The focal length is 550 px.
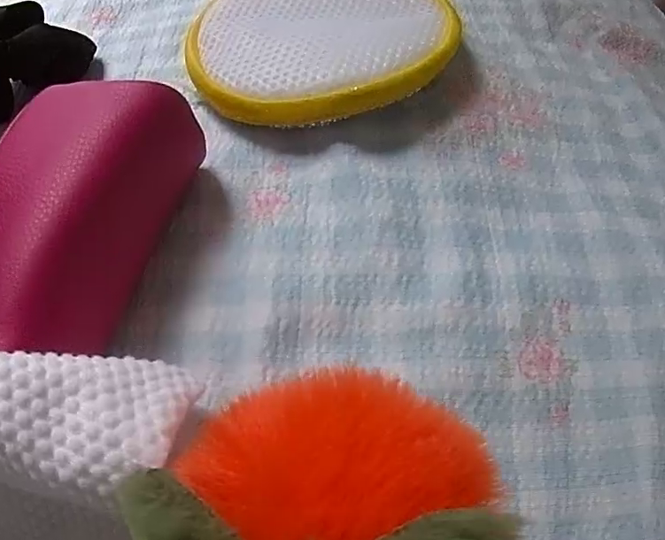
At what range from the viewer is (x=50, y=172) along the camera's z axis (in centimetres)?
14.3

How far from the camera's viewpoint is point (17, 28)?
0.20 metres

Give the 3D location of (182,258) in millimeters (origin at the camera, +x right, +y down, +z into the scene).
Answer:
(-48, -5, 171)

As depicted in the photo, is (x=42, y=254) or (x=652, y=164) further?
(x=652, y=164)

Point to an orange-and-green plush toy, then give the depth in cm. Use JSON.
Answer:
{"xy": [336, 506], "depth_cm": 7.9}

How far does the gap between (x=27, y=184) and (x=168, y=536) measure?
117 mm

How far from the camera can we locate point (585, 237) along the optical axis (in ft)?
0.56

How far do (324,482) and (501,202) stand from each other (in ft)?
0.42

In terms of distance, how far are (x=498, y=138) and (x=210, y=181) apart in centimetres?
10.6

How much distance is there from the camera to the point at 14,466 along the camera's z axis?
100 mm

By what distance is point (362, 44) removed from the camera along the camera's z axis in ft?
0.64

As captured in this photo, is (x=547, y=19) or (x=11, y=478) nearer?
(x=11, y=478)

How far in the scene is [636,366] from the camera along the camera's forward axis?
0.15m

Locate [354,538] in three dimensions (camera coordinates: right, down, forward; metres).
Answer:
(0.004, 0.040, 0.075)

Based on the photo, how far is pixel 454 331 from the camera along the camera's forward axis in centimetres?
15.5

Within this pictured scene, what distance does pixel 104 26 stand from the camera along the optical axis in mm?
250

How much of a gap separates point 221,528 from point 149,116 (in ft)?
0.40

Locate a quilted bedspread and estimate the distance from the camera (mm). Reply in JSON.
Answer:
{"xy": [583, 266], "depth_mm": 166}

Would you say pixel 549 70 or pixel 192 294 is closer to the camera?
pixel 192 294
